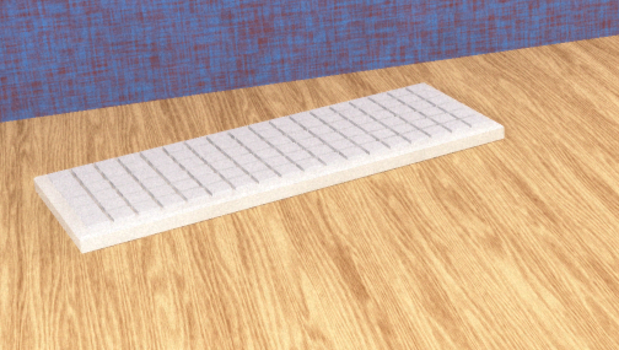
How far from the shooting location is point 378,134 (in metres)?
1.051

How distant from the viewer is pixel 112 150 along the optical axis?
110.9 centimetres

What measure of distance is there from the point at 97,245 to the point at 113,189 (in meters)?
0.070

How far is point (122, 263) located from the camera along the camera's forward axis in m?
0.916

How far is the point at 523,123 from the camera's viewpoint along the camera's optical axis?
1092 mm

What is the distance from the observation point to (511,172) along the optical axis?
1003mm

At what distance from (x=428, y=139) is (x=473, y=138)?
0.039 m

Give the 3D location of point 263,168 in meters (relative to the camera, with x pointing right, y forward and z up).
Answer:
(-0.036, 1.005, 0.005)

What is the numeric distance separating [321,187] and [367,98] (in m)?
0.160

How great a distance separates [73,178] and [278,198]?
163mm

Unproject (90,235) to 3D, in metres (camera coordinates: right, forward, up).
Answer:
(-0.155, 0.930, -0.043)

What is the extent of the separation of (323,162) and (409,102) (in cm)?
13.7

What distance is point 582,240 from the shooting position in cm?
89.0

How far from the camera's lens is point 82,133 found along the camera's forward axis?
1.152 meters

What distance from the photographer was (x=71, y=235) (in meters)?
0.949

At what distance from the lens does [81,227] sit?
3.089 feet

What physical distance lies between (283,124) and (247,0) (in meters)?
0.164

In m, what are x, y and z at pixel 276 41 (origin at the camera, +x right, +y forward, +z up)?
(-0.031, 1.216, 0.126)
